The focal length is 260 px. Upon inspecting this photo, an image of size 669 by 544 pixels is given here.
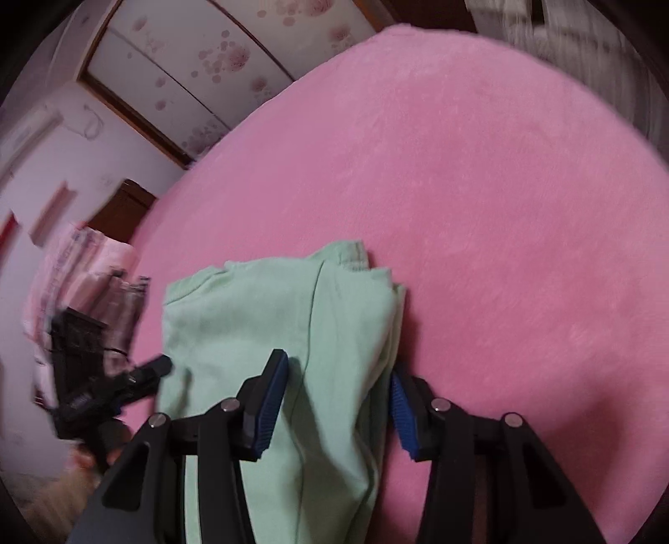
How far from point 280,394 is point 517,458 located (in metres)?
0.088

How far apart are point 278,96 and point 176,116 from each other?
1451 mm

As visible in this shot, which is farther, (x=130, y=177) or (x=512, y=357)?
(x=130, y=177)

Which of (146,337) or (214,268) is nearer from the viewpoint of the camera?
(214,268)

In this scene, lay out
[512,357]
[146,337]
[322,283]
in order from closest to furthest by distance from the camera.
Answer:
1. [512,357]
2. [322,283]
3. [146,337]

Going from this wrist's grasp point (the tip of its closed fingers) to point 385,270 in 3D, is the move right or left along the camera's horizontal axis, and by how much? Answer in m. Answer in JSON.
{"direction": "right", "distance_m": 0.021}

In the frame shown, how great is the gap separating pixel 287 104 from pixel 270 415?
0.722 meters

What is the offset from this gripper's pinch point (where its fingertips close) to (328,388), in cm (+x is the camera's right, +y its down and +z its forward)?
(-0.4, 0.4, -3.0)

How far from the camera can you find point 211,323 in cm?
16.4

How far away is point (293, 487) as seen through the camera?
90mm

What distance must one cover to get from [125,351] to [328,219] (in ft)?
1.767

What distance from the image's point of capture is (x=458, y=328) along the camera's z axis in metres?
0.095

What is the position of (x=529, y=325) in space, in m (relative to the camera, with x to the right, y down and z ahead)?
(0.074, 0.014, 0.077)

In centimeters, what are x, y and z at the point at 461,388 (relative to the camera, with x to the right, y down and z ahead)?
(4.8, 3.8, 8.4)

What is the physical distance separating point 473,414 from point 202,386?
173 millimetres

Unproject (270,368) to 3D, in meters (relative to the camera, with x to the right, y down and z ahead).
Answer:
(-0.027, 0.032, 0.097)

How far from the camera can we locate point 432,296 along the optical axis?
107mm

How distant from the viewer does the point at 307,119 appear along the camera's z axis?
1.130 ft

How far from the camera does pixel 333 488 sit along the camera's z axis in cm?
8.3

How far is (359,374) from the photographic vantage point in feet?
0.298

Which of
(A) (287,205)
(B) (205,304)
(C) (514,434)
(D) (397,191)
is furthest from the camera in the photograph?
(A) (287,205)

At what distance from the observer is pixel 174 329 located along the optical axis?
0.618 ft

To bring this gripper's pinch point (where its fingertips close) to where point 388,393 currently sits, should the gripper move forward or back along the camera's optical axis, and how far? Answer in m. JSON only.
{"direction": "back", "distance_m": 0.035}

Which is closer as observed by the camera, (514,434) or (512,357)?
(514,434)

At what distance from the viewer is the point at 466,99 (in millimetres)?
145

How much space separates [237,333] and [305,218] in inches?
3.99

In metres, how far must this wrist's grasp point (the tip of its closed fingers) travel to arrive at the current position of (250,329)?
0.056
